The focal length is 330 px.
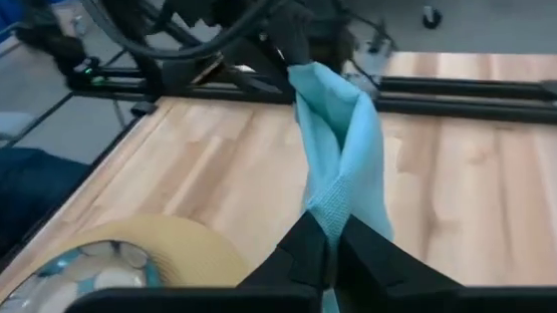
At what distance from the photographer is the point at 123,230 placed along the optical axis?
1.537 feet

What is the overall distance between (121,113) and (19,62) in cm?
322.7

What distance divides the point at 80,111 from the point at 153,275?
2305mm

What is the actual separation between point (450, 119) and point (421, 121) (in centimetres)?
4.4

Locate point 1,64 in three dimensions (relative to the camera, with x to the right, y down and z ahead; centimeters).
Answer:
(-255.2, -84.5, 309.6)

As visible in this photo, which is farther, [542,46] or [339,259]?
[542,46]

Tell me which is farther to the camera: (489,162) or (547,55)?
(547,55)

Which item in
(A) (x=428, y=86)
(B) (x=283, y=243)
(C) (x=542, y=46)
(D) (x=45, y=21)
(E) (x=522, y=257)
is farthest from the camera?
(C) (x=542, y=46)

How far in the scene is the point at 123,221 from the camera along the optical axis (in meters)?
0.48

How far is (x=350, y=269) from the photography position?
0.07m

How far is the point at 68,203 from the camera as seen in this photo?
535 mm

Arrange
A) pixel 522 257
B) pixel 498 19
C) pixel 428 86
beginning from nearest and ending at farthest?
pixel 522 257
pixel 428 86
pixel 498 19

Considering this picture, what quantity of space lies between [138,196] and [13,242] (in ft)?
0.62

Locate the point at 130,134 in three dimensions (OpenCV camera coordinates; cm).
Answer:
(-28.2, -4.1, 63.3)

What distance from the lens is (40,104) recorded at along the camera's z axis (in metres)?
2.45

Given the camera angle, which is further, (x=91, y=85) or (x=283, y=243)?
(x=91, y=85)

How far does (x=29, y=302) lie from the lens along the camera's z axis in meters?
0.39

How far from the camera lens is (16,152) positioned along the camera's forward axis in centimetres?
88.5

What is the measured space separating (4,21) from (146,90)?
3.28 meters

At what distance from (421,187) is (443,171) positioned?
0.138ft

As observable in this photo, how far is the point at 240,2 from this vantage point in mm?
245

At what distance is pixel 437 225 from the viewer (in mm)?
381

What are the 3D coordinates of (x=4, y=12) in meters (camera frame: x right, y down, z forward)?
(-2.407, -1.265, 2.962)
